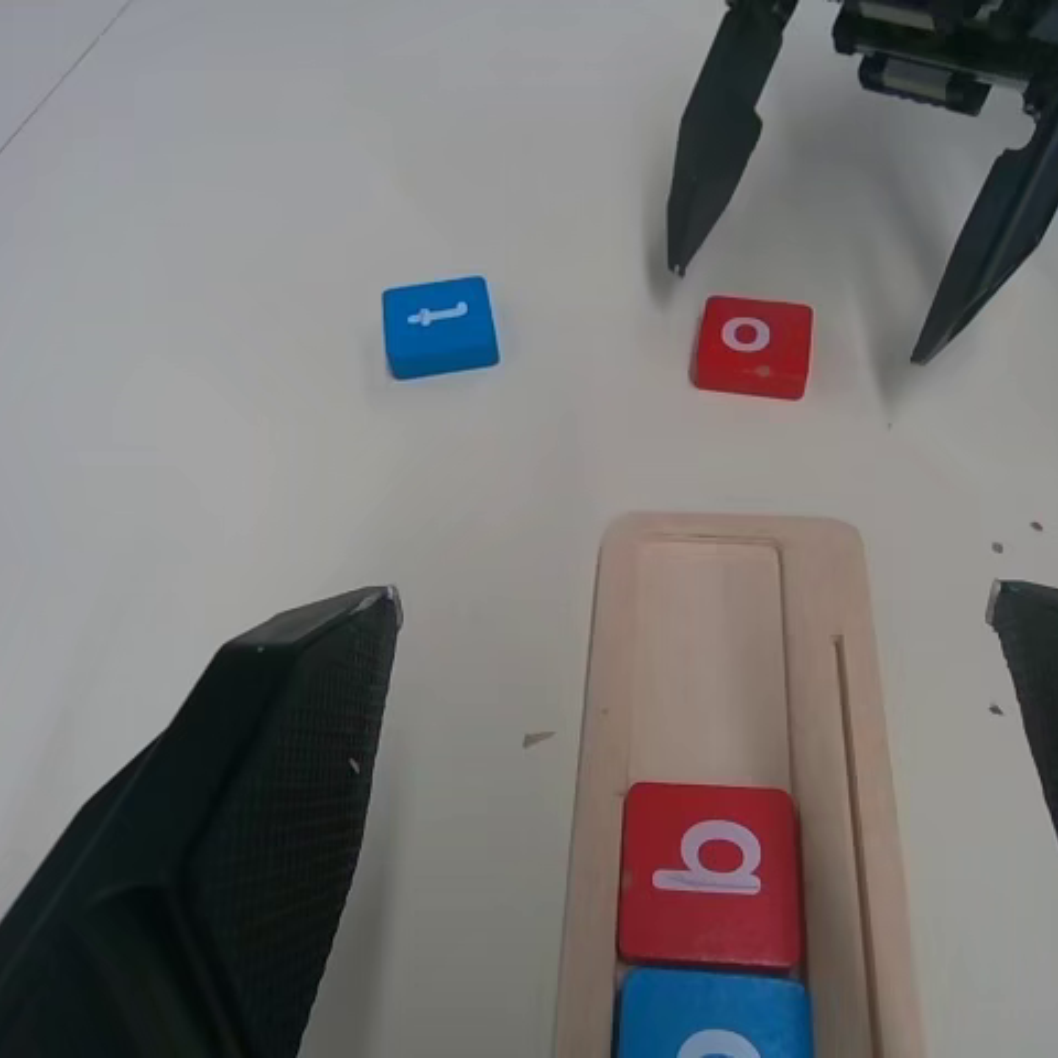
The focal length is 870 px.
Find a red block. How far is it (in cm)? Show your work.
Location: (708, 887)
Opposite edges: (623, 871), (799, 881)
Size in the image = sqrt((799 - 623)^2 + (881 - 871)^2) = 176 px
Real size ≈ 2.9 cm
Distance from the camera = focal length * real size / size in the image = 870 * 2.9 / 176 = 14.3 cm
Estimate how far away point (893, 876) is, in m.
0.15
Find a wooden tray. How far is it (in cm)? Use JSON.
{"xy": [732, 660], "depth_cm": 17.1}
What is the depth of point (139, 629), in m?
0.18
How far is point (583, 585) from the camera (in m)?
0.18
